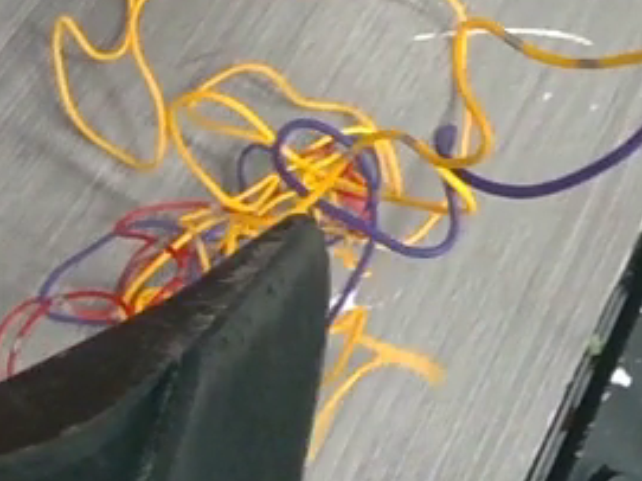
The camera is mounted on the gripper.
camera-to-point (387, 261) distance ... 36.4 cm
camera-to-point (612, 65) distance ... 40.1 cm
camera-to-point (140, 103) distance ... 33.0 cm
